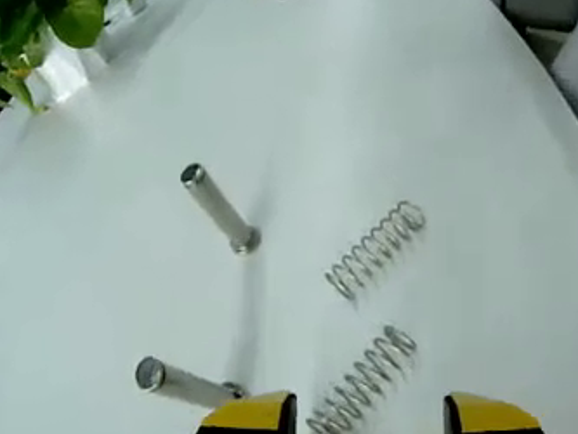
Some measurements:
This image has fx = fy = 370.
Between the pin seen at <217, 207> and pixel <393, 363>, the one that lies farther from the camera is the pin seen at <217, 207>.
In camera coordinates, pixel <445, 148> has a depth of 19 cm.
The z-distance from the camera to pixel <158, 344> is 18 cm.
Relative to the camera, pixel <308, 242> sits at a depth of 18 cm.
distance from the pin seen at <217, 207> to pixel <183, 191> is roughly 9 cm
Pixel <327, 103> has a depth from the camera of 25 cm.
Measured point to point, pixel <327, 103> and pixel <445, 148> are 9 cm apart.
